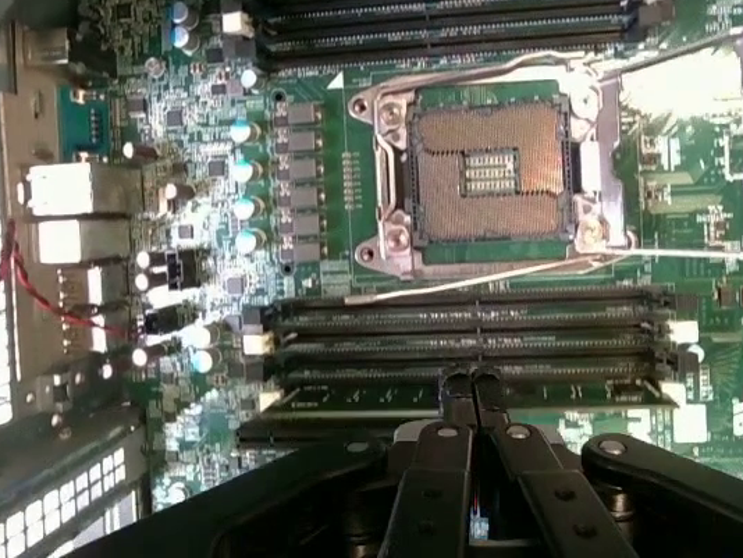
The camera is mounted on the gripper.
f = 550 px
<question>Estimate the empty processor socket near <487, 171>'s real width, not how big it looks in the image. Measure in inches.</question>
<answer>Approximately 2.2 inches</answer>
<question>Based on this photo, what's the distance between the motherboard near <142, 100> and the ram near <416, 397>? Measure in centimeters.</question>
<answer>Approximately 15.7 centimeters</answer>
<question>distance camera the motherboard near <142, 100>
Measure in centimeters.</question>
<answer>Approximately 21.5 centimeters</answer>
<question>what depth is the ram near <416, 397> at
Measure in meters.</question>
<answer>Approximately 0.198 meters</answer>
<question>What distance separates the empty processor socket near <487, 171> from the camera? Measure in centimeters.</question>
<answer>Approximately 20.1 centimeters</answer>
